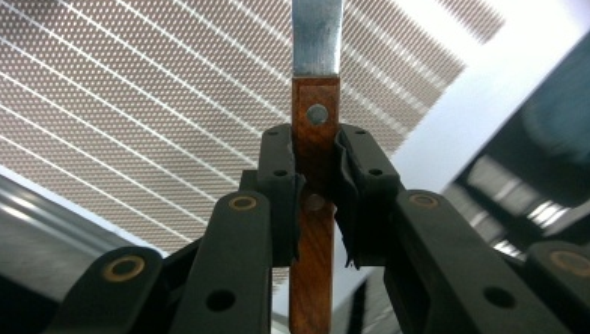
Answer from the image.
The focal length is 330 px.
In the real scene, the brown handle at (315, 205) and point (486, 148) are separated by 4.1 in, point to point.
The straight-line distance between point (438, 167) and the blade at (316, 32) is 3.7 in.
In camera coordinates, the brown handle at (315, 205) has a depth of 3.8 in.
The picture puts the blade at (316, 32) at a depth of 3.6 in.
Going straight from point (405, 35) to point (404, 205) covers 3.5 in.
